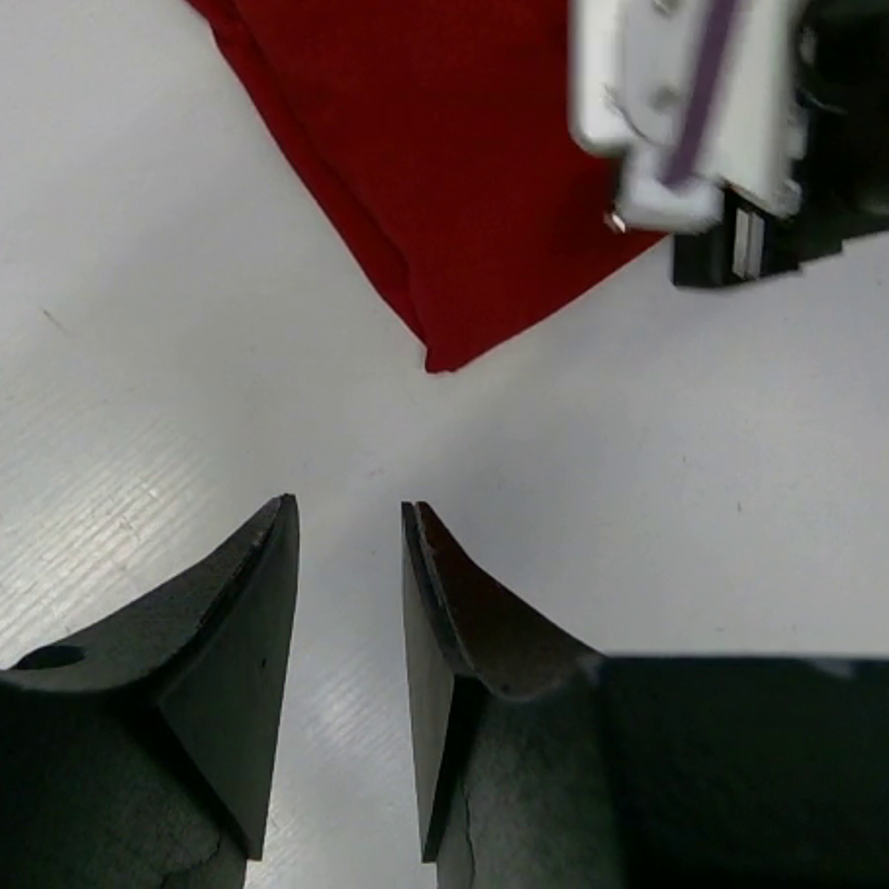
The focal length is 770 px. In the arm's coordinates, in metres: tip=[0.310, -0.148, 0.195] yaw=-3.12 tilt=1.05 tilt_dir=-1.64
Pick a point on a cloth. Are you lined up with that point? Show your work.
Cloth: pixel (404, 71)
Where the gripper would land if it went straight down: (303, 535)
Gap right in the picture ~ 0.039 m
Gap up in the picture ~ 0.206 m
Picture right, in the arm's axes = (cos(yaw), sin(yaw)) = (cos(-3.12), sin(-3.12)) = (-1.000, -0.022)
Picture up, in the arm's axes = (-sin(yaw), cos(yaw)) = (0.022, -1.000)
Move = gap right * picture right + gap up * picture up = 0.039 * (-1.000, -0.022) + 0.206 * (0.022, -1.000) = (-0.034, -0.207) m
New position = tip + move = (0.310, -0.148) + (-0.034, -0.207) = (0.276, -0.355) m
Length of the move = sqrt((-0.034)**2 + (-0.207)**2) = 0.210 m
Lined up (within 0.02 m)? 0.210 >= 0.02, so no
